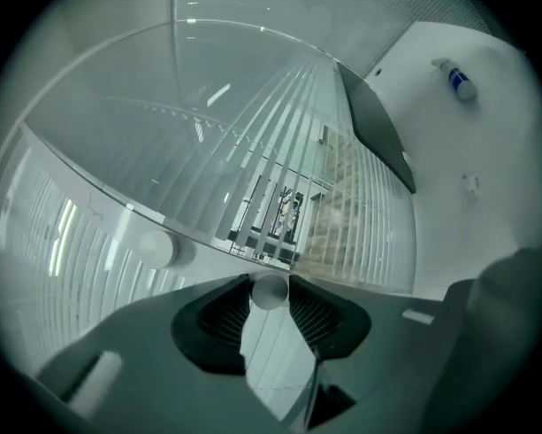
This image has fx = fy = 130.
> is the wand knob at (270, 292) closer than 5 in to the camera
Yes
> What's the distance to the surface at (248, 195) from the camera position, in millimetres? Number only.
138
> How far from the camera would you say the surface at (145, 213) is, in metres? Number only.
0.099
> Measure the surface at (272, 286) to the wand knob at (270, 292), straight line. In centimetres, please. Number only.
0.6
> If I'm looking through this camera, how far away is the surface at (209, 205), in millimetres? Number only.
124
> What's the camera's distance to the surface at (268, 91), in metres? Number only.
0.200
